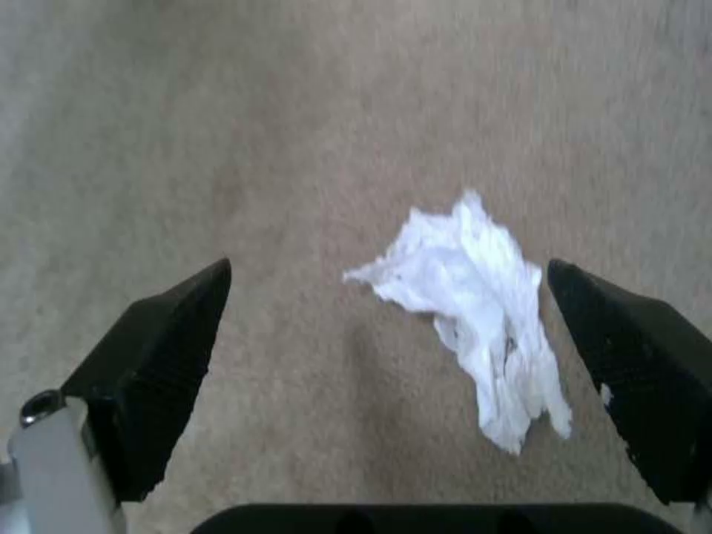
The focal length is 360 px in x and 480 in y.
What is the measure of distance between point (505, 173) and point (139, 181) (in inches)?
8.35

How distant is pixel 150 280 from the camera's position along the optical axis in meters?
0.205

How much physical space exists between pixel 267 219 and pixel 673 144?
194 mm

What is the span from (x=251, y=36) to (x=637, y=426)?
0.238 metres

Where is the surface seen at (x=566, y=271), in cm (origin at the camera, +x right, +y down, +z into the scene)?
(6.6, 0.1, 11.3)

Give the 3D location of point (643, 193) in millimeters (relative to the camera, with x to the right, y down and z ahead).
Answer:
(126, -24, 156)

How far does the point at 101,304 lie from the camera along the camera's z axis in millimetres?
207

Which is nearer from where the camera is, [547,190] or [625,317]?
[625,317]

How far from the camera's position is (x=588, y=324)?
102 mm

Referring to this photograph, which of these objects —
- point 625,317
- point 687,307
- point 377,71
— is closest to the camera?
point 625,317

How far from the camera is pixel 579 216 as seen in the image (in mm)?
160

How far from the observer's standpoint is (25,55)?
271 mm

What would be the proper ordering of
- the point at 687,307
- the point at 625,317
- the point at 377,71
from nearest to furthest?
the point at 625,317 → the point at 687,307 → the point at 377,71

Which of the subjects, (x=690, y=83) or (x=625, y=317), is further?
(x=690, y=83)

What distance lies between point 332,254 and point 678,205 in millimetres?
153

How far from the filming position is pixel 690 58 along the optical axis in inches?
6.40

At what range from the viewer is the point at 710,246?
0.478 feet

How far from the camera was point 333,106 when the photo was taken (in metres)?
0.203

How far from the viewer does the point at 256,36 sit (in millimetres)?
226

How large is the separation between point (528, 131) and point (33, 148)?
12.46 inches

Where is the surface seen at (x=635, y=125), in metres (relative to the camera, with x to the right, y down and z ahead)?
(0.128, -0.049, 0.163)

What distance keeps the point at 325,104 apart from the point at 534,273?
0.128 meters
